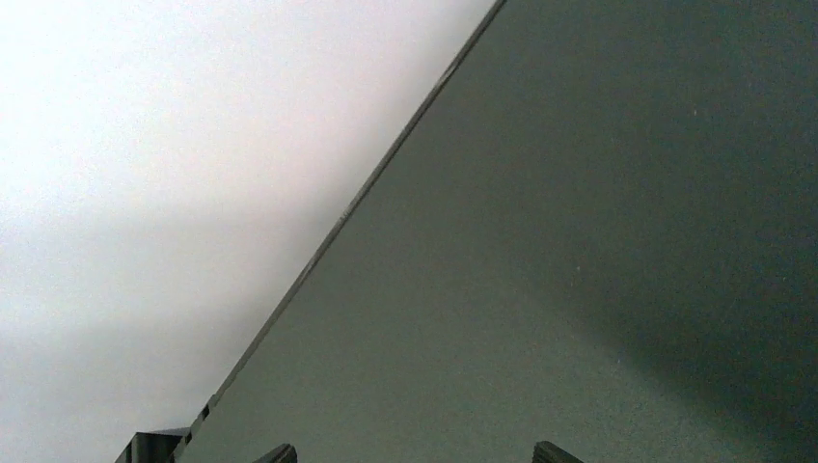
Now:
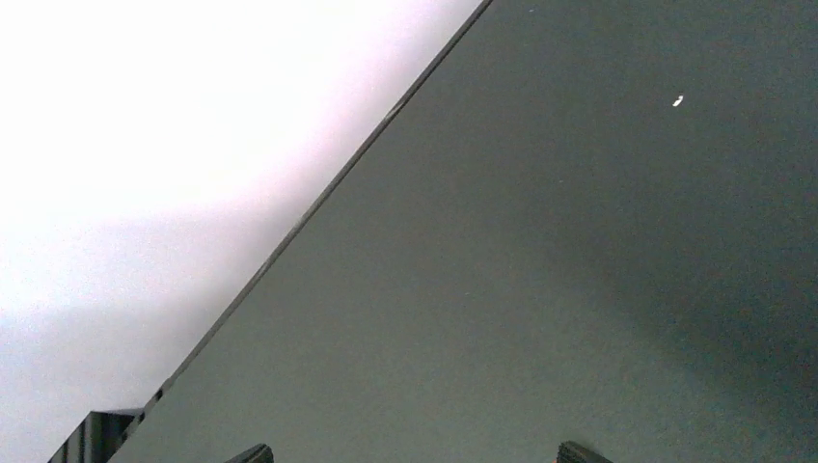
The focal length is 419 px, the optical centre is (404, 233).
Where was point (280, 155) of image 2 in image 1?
[322, 137]
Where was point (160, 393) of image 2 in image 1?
[206, 410]
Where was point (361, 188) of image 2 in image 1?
[420, 160]
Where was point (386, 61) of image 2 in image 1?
[434, 22]
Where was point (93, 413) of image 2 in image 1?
[139, 434]
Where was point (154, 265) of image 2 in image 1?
[193, 268]
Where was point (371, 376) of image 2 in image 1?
[458, 382]
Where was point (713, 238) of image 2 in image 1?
out of view
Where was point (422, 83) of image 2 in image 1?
[481, 37]
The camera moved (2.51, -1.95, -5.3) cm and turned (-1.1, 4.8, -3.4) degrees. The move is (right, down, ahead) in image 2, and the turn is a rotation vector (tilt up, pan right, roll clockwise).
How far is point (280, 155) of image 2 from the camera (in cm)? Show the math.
Same point in image 1: (322, 137)
Lens distortion: small
Without the rotation = (322, 137) rotated by (1.1, -4.8, 3.4) degrees = (291, 121)
Parallax in y = 121 - 155 = -34 px
Pixels from centre = 121 - 233 = -112 px
Depth = (focal length * move down - pixels from centre * move ahead) / parallax = (419 * (-1.95) - (-112) * (-5.3)) / (-34) = (-817.05 - 593.6) / (-34) = -1410.65 / (-34) = 41.5 cm
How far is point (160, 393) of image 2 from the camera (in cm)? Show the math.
Same point in image 1: (206, 410)
Lens distortion: small
Without the rotation = (206, 410) rotated by (1.1, -4.8, 3.4) degrees = (152, 395)
Parallax in x = 152 - 160 = -8 px, too small to triangulate
Depth by eye: about 40.7 cm
